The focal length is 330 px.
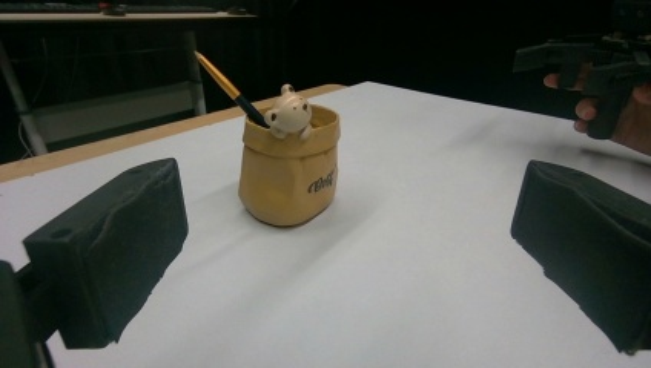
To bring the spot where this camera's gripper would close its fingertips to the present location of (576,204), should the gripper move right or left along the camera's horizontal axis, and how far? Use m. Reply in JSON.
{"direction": "right", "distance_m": 0.044}

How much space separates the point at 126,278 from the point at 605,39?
479 mm

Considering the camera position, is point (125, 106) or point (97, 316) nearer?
point (97, 316)

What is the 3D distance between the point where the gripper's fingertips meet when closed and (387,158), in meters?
0.282

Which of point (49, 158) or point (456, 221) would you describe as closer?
point (456, 221)

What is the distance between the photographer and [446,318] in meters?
0.191

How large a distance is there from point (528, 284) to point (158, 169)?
232 millimetres

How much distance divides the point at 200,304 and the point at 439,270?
0.154 m

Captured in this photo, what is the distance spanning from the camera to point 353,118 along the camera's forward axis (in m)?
0.517

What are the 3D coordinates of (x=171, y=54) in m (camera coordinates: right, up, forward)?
(-0.901, 0.759, 1.934)

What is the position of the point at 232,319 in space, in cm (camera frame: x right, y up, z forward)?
(-5.2, -7.6, 18.5)

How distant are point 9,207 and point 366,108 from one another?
0.469m

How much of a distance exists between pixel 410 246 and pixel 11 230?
297 mm

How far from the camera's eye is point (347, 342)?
0.175 meters

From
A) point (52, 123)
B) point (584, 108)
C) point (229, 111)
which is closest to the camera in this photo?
point (584, 108)

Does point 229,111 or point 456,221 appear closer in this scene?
point 456,221

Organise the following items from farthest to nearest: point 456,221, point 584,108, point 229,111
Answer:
point 229,111, point 584,108, point 456,221

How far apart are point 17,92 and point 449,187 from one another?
1613mm

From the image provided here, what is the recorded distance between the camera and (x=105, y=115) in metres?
1.577

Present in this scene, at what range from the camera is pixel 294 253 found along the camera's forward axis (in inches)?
9.28

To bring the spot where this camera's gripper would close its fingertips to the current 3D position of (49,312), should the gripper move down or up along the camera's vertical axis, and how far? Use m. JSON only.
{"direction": "down", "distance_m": 0.020}

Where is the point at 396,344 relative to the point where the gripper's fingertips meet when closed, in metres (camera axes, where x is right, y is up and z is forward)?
(0.028, -0.083, 0.064)

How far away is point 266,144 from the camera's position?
23.3 cm

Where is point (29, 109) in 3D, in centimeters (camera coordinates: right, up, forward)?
(-116.1, 29.4, 129.9)

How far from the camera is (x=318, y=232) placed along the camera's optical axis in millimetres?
258

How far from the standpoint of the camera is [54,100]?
1.576 m

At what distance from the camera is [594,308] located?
2.70 inches
